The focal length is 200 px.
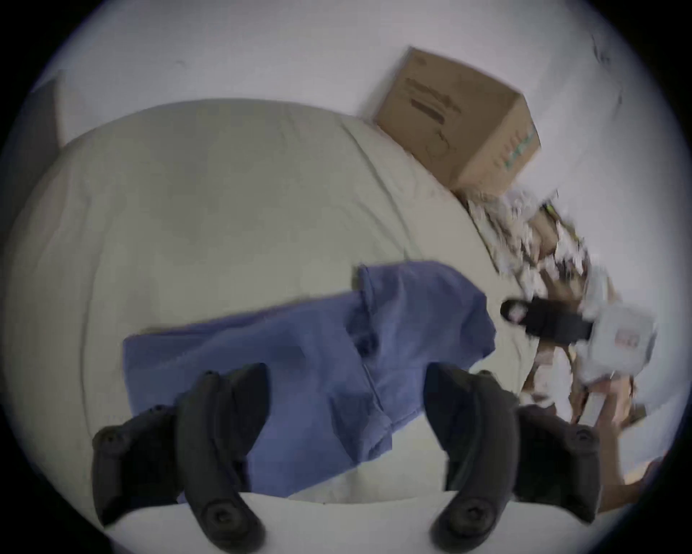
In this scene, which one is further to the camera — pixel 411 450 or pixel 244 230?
pixel 244 230

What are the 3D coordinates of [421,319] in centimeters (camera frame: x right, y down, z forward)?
(9.4, 5.2, 24.2)

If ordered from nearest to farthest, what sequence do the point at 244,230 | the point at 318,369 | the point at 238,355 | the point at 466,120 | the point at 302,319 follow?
the point at 238,355 < the point at 318,369 < the point at 302,319 < the point at 244,230 < the point at 466,120

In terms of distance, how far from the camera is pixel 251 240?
8.53 inches

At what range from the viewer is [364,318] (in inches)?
8.58

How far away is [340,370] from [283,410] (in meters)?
0.06

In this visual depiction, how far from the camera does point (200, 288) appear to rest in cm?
16.5

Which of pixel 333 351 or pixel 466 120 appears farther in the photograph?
pixel 466 120

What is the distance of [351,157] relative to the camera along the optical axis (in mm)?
453

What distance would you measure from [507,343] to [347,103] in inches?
43.21

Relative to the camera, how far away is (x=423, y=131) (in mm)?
677

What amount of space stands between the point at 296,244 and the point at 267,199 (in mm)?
88

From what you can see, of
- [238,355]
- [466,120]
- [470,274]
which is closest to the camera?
[238,355]

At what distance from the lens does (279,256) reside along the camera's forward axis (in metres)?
0.22

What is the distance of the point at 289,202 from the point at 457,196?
66.7 cm

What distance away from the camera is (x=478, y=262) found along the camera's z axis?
17.37 inches

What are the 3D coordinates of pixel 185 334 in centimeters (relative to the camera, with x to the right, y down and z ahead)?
(-13.5, 4.7, 13.4)

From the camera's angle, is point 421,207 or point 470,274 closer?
point 470,274

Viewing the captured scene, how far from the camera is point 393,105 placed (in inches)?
29.53

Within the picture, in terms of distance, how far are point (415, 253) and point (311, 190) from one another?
7.92 inches

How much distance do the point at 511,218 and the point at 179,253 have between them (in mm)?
868

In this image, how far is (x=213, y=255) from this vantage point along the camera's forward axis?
0.19 meters

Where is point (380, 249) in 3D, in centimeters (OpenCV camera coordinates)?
(5.0, -4.2, 29.6)
